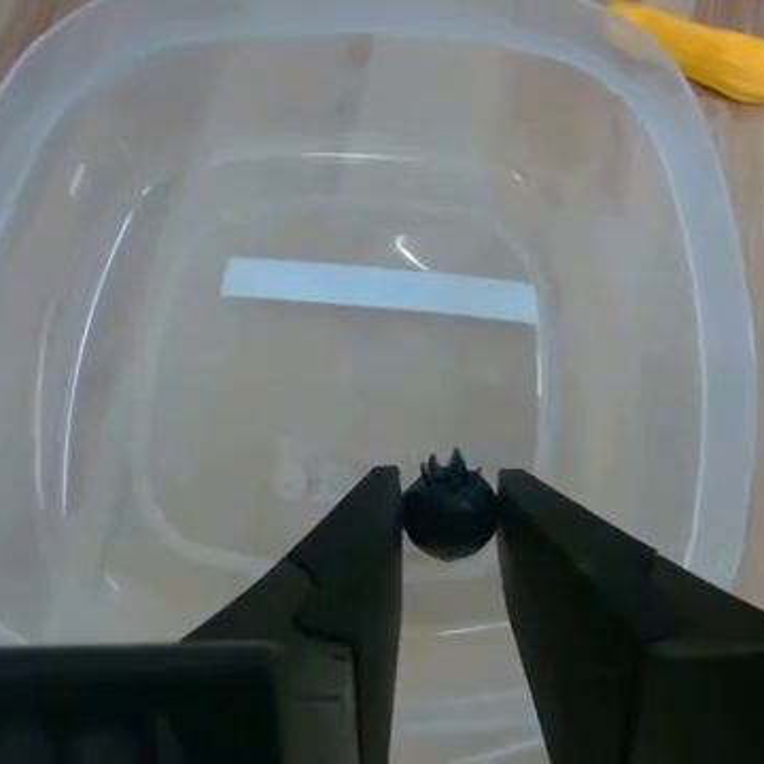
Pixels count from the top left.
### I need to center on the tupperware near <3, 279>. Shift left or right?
Left, as far as I can tell.

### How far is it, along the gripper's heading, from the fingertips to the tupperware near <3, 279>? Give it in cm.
Estimated 9.9 cm.

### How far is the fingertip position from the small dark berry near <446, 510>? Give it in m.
approx 0.006 m

